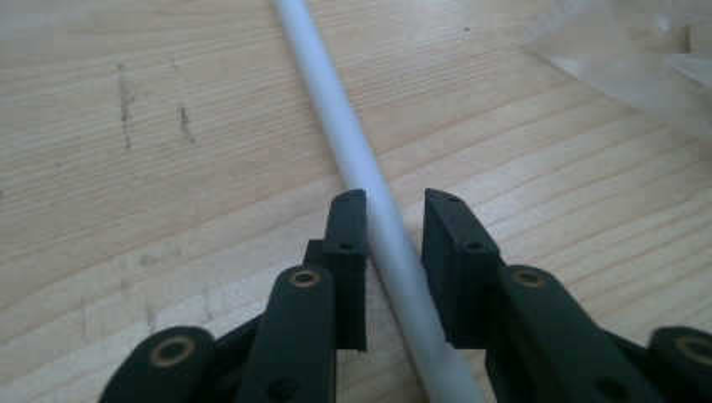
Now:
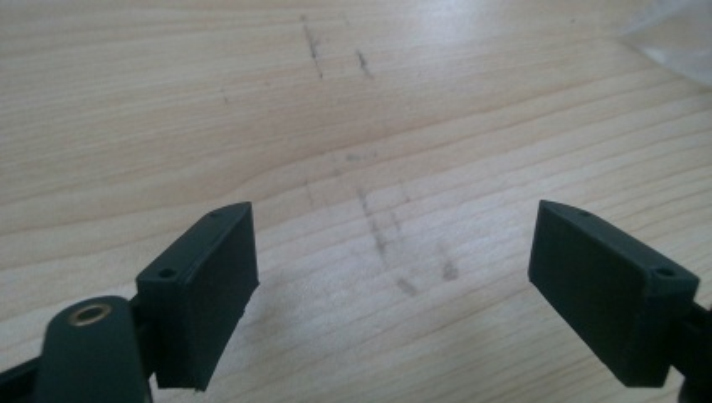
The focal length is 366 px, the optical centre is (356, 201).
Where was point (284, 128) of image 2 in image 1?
[68, 226]
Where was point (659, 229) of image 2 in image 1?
hidden
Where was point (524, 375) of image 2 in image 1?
out of view
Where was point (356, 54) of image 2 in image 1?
[177, 110]
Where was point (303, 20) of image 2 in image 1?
[117, 72]
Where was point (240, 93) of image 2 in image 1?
[21, 181]
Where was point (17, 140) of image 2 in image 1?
out of view
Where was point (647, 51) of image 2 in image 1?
[560, 62]
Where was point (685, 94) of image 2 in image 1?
[609, 118]
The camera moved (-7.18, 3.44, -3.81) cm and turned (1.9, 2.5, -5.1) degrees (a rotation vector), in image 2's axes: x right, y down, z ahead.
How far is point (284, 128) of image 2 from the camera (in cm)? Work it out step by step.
Match in image 1: (68, 226)
Lens distortion: small
Without the rotation = (68, 226) rotated by (-1.9, -2.5, 5.1) degrees = (39, 212)
Parallax in x = 39 − 284 = -245 px
Pixels from centre = 39 − 356 = -317 px
Depth = (focal length × move right − pixels from centre × move ahead) ÷ parallax = (366 × (-7.18) − (-317) × (-3.81)) ÷ (-245) = (-2627.88 − 1207.77) ÷ (-245) = -3835.65 ÷ (-245) = 15.7 cm
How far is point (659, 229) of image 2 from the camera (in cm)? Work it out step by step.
Match in image 1: hidden, so can't triangulate
Estimated depth ≈ 14.6 cm
